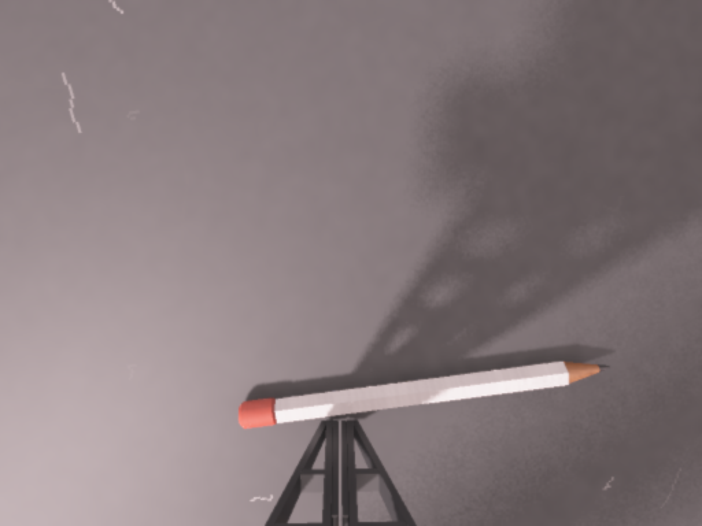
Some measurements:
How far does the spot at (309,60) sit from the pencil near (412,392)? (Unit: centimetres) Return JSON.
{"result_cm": 9.5}
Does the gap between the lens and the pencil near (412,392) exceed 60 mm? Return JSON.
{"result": true}
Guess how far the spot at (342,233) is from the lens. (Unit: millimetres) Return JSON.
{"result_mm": 132}
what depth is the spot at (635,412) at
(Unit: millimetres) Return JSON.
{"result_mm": 152}
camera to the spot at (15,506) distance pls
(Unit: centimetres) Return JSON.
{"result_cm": 15.4}
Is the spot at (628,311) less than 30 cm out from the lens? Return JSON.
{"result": true}
